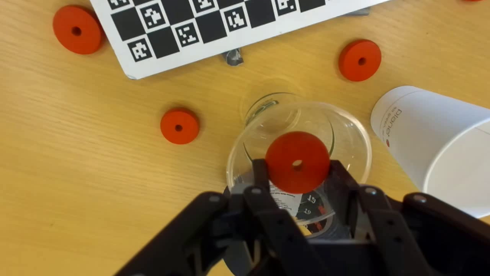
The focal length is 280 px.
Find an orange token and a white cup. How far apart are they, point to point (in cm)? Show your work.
Orange token: pixel (360, 59), depth ~ 25.6 cm
White cup: pixel (431, 127), depth ~ 19.9 cm
Difference in the image plane ~ 7.0 cm
Depth difference = 25.6 - 19.9 = 5.7 cm
Total distance = sqrt(difference in the image plane**2 + depth difference**2) = sqrt(7.0**2 + 5.7**2) = 9.0 cm
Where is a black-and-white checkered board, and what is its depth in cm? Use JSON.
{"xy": [165, 33], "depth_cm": 22.0}
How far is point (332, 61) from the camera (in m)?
0.260
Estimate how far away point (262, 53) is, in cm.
25.1
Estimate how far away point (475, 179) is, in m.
0.231
